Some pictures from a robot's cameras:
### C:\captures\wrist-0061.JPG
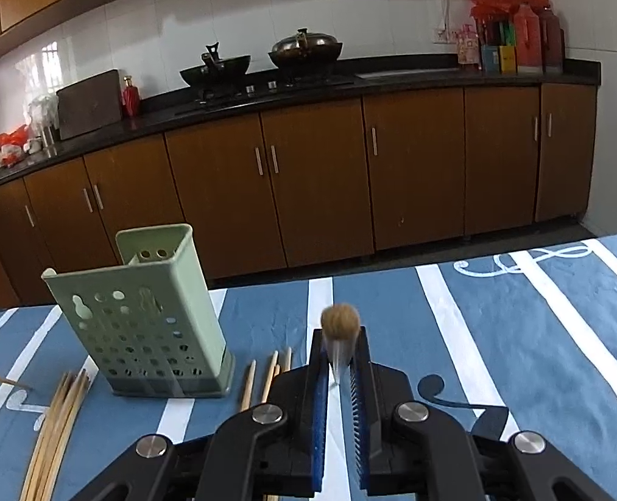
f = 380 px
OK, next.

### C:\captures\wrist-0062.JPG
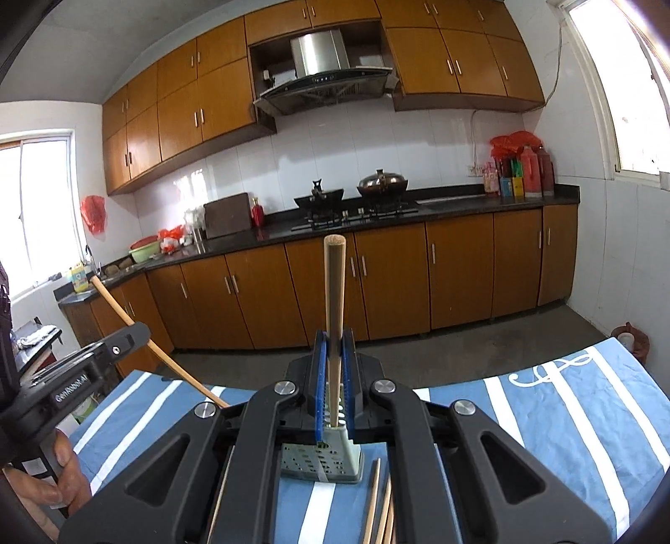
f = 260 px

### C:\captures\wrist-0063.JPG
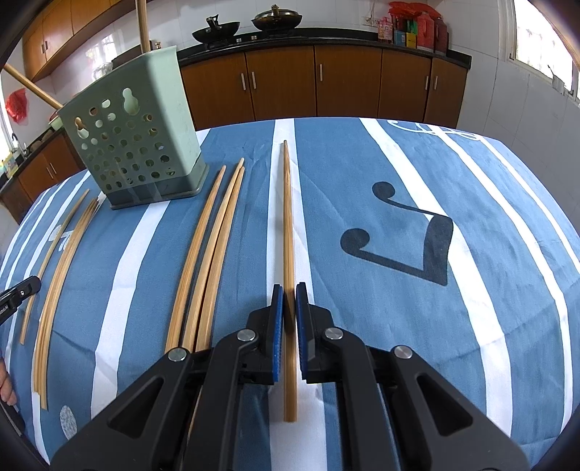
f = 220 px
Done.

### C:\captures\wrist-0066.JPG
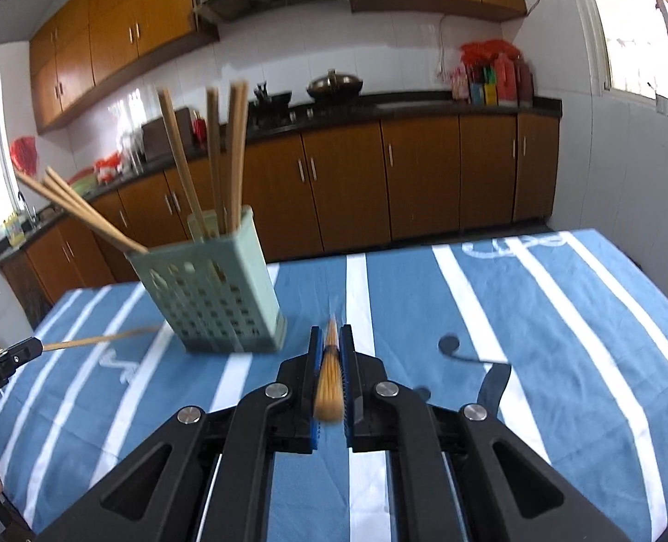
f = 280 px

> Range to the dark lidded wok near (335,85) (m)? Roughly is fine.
approx. 1.2m
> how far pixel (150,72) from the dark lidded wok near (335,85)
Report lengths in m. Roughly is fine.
approx. 1.4m
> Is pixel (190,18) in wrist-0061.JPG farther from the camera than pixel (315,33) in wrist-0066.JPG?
yes
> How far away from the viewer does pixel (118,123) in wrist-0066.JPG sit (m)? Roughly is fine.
approx. 1.5m
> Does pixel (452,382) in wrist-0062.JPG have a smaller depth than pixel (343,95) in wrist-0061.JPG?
yes
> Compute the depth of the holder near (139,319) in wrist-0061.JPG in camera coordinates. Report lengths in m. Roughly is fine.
approx. 0.3m
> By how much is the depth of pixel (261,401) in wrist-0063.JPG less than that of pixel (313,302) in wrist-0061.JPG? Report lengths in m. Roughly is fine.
0.3m
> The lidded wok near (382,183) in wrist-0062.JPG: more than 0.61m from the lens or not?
yes
